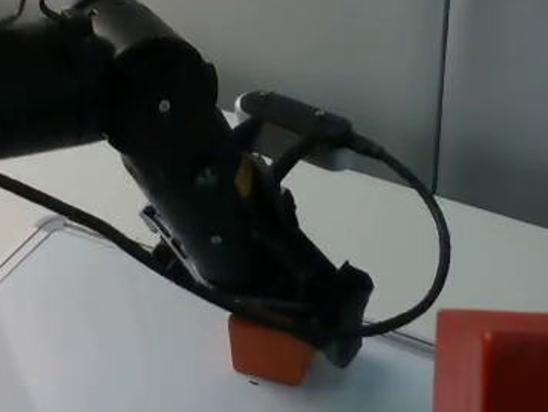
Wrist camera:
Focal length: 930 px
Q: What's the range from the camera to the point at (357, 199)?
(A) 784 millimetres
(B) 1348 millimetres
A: A
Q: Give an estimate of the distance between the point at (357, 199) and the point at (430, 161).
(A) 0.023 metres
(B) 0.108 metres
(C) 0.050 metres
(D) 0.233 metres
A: B
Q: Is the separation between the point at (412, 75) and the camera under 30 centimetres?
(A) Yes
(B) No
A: B
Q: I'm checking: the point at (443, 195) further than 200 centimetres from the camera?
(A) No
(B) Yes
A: A
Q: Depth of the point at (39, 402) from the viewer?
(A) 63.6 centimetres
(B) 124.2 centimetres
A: A
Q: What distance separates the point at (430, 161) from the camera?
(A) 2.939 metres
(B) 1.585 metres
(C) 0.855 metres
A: C
